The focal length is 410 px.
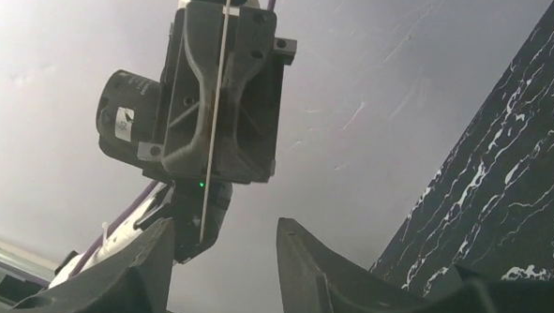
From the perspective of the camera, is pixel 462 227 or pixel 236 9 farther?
pixel 462 227

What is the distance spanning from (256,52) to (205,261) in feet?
2.161

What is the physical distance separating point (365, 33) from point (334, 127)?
15.5 cm

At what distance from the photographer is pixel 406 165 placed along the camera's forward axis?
28.22 inches

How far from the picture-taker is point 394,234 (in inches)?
28.44

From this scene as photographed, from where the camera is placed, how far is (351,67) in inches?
26.19

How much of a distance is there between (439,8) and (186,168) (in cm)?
55.7

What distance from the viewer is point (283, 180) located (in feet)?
2.423

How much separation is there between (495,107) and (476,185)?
0.117 metres

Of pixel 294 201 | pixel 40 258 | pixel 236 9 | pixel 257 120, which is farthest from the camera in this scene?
pixel 40 258

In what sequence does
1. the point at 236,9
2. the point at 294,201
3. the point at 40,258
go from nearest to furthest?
the point at 236,9
the point at 294,201
the point at 40,258

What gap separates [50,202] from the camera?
765mm

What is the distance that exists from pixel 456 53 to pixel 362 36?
14.3cm

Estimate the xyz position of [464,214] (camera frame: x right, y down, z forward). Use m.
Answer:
(0.238, 0.075, 0.547)

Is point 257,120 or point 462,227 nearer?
point 257,120

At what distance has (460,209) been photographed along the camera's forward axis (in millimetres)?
560

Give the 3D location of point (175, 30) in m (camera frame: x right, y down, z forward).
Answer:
(-0.062, -0.076, 0.244)

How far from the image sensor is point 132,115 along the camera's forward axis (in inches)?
11.81

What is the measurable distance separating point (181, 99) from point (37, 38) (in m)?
0.577

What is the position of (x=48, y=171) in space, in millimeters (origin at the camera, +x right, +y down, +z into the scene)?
(-444, 29, 742)

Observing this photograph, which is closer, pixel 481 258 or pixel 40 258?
pixel 481 258

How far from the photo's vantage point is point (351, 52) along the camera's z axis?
658 millimetres

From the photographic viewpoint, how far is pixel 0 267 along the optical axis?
2.618 ft
